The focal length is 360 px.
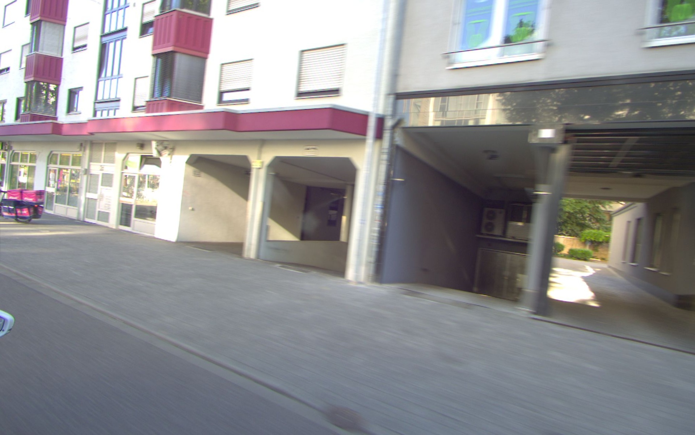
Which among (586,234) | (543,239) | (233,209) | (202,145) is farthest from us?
(586,234)

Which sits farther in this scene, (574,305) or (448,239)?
(448,239)

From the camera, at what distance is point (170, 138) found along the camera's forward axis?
11.9 m

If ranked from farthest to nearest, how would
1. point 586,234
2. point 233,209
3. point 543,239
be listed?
point 586,234 → point 233,209 → point 543,239

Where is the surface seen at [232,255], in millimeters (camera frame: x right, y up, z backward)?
(-3513, -811, -10724)

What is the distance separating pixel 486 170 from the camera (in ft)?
43.8

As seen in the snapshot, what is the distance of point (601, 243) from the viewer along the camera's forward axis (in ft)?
128

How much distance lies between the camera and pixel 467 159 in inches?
464

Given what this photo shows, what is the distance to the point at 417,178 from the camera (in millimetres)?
9864

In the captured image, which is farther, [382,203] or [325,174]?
[325,174]

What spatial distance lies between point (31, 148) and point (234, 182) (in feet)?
42.2

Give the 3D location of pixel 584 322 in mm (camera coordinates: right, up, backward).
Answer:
(4553, -1779, -6919)

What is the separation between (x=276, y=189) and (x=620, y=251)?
19581 millimetres

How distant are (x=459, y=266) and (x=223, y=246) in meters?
9.77

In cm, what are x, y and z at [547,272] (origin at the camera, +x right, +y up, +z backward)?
(389, -85, -700)

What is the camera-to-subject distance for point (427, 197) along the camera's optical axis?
35.3 ft

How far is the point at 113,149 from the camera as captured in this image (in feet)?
47.9

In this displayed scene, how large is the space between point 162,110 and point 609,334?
1296 cm

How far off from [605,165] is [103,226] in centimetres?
1784

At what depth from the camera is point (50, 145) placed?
17.4 m

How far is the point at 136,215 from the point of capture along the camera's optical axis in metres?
14.8

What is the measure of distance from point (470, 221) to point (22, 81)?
24.5 meters

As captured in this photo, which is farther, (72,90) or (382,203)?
(72,90)
